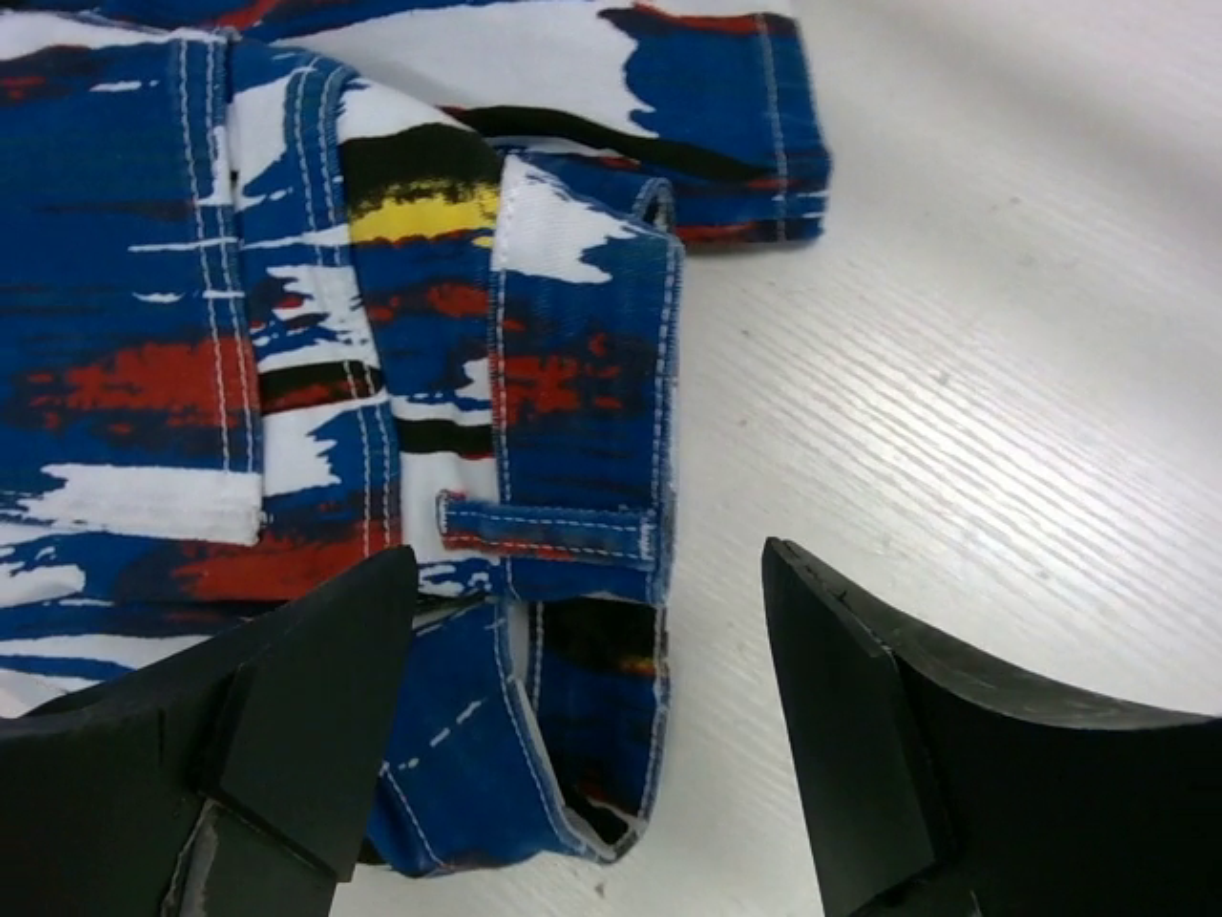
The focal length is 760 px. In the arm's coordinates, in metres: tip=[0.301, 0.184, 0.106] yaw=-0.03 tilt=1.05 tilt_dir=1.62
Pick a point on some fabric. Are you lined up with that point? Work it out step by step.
Fabric: pixel (319, 325)
Where the gripper would land if it went straight down: (605, 565)
Error right in the image ≈ -0.071 m
Error up in the image ≈ 0.060 m
Image right, in the arm's axes = (cos(yaw), sin(yaw)) = (cos(-0.03), sin(-0.03)) = (1.000, -0.030)
Image up, in the arm's axes = (-sin(yaw), cos(yaw)) = (0.030, 1.000)
Move = error right · image right + error up · image up = -0.071 · (1.000, -0.030) + 0.060 · (0.030, 1.000) = (-0.069, 0.062) m
New position = tip + move = (0.301, 0.184) + (-0.069, 0.062) = (0.232, 0.246) m
Length of the move = √((-0.069)² + 0.062²) = 0.093 m
Lined up (within 0.02 m)? 0.093 ≥ 0.02, so no
